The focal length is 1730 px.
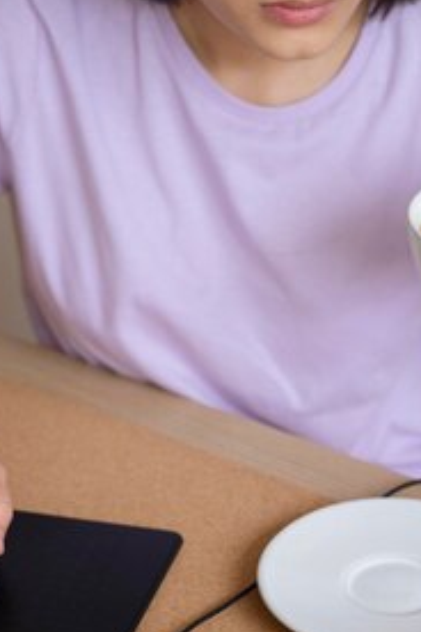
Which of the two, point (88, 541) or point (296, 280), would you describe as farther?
point (296, 280)

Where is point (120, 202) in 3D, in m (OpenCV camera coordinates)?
(-0.08, -0.10, 1.46)

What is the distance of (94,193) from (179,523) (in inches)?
14.8

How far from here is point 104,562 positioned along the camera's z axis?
44.8 inches

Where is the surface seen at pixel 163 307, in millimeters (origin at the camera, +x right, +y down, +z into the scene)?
(-40, -7, 1463)

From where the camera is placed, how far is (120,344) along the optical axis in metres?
1.45

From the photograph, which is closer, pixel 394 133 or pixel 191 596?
pixel 191 596

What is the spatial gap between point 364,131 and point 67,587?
51 cm

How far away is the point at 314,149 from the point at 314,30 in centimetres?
16

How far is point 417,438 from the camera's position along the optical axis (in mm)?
1515

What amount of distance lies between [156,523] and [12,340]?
329 millimetres

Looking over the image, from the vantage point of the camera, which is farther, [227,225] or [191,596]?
[227,225]

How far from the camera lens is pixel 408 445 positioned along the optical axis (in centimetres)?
151

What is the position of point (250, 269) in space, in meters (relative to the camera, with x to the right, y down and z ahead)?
(0.03, -0.04, 1.46)

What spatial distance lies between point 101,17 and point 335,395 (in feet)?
1.24

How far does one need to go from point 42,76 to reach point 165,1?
12 cm

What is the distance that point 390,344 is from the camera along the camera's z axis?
4.87 feet

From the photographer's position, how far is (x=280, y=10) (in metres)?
1.28

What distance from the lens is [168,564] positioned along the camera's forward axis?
1.14 meters

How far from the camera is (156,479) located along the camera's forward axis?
124 centimetres

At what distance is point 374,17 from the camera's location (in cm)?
143
